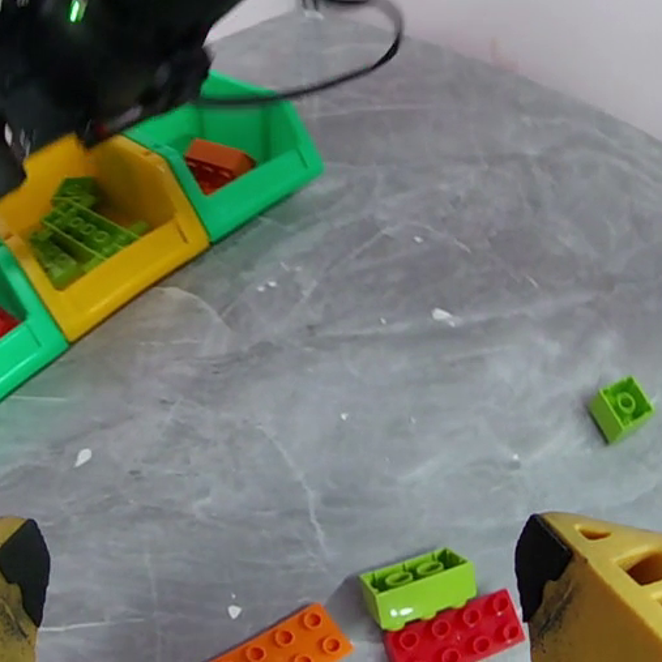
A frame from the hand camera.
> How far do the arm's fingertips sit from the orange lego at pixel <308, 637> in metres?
0.176
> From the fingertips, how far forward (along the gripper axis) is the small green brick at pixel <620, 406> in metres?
0.156
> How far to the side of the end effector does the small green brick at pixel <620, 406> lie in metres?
right 0.205
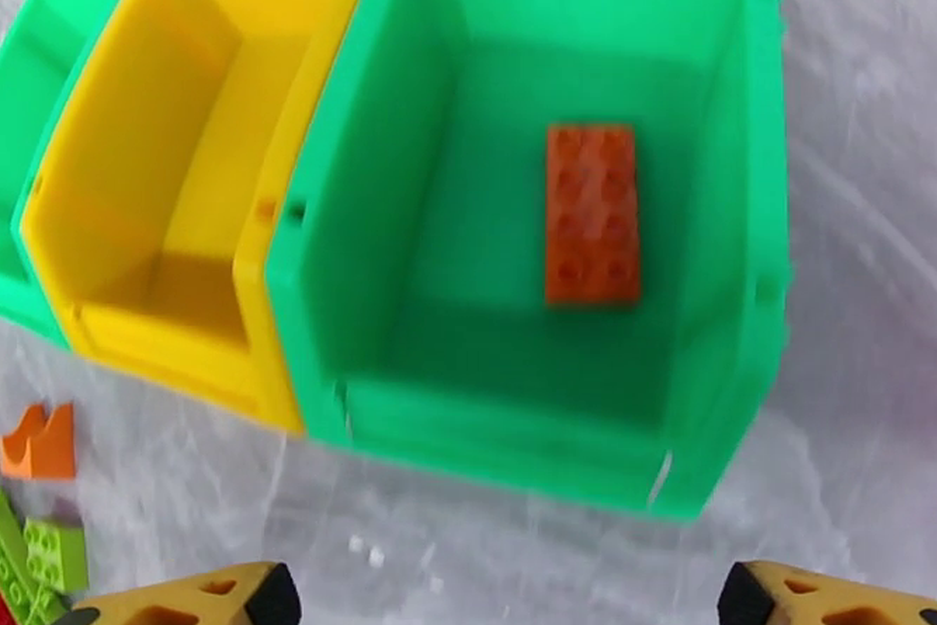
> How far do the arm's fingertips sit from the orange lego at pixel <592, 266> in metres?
0.124
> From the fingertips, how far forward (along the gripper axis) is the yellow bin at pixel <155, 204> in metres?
0.159
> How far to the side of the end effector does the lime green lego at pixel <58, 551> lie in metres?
left 0.211
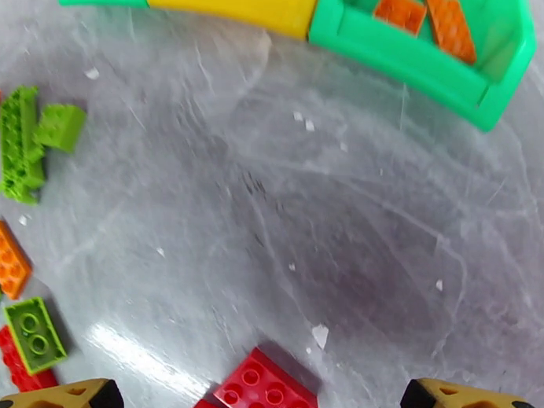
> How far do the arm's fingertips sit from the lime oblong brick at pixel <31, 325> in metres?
0.183
